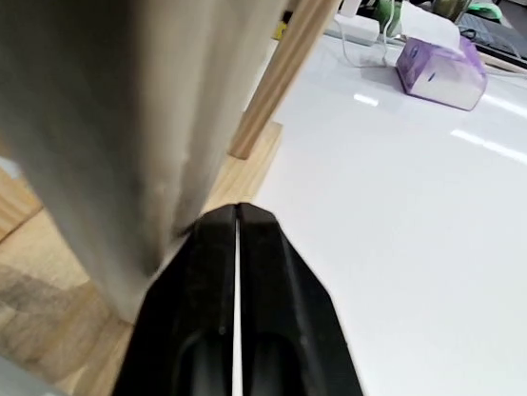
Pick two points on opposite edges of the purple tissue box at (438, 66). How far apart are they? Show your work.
Actual size ≈ 12.8 cm
Opposite edges: (400, 56), (486, 79)
Size in pixels = sqrt((486 - 400)^2 + (79 - 56)^2) = 89 px
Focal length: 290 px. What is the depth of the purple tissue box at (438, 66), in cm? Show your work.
Distance = focal length * actual size / size in pixels = 290 * 12.8 / 89 = 41.7 cm
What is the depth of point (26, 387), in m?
0.13
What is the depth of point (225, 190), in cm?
20.8
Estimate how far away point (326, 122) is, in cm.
33.0
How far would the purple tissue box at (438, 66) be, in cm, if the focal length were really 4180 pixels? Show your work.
Distance = focal length * actual size / size in pixels = 4180 * 12.8 / 89 = 601.2 cm
